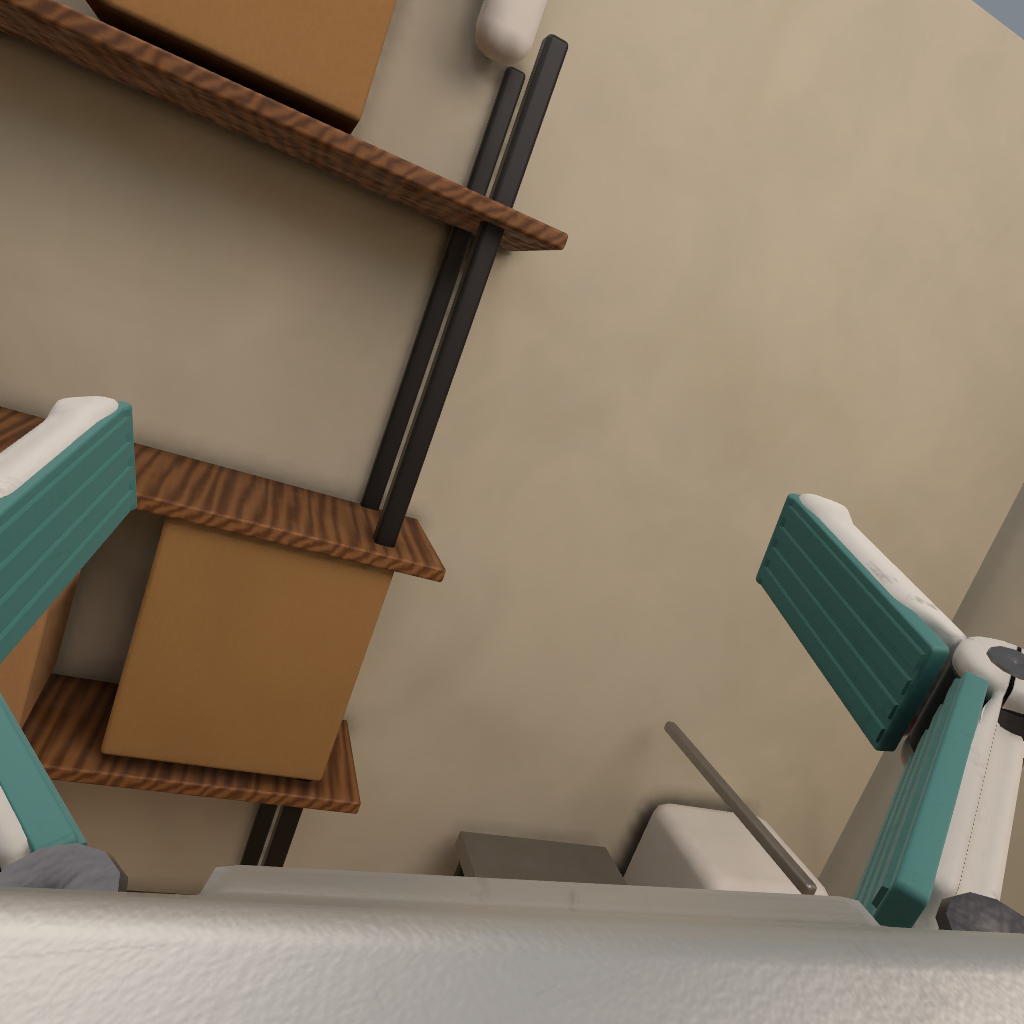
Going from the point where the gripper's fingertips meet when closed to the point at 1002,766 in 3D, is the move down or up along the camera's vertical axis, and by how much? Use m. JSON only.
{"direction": "down", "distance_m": 0.041}

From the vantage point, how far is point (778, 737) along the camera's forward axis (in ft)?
6.321

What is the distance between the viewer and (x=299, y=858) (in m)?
1.621

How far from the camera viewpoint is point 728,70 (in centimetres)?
137.3

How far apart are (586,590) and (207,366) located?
86.3 centimetres

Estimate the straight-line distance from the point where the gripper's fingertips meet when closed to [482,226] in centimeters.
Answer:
104.4

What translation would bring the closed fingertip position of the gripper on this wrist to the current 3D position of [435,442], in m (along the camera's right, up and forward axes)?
(-0.135, 0.127, 1.255)

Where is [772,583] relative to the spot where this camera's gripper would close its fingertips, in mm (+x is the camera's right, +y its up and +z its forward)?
(70, -20, 6)

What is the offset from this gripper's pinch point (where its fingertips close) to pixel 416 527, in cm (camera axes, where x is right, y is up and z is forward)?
(-16.8, -3.2, 123.2)

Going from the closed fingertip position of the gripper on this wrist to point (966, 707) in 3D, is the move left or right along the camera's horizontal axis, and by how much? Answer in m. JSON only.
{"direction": "right", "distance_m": 0.077}

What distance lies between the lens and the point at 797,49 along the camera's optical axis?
4.588 feet

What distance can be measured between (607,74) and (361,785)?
1.456 meters

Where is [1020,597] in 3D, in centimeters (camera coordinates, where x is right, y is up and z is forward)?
(128.1, -21.5, 190.9)

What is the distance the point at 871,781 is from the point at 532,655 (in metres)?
1.195

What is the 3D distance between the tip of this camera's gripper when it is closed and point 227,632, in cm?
110.7

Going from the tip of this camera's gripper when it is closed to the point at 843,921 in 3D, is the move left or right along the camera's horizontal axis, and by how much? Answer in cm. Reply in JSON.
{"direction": "right", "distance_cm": 3.6}

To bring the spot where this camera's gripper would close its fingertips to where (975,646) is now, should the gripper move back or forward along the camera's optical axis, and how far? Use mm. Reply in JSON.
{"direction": "back", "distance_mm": 45}

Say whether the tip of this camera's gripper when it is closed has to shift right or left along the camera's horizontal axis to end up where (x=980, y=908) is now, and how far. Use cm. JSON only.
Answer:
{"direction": "right", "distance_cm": 4.8}

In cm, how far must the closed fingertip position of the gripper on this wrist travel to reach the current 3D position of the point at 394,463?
126.5

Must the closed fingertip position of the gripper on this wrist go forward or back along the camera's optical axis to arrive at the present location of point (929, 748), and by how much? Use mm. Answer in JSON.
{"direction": "back", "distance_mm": 65}
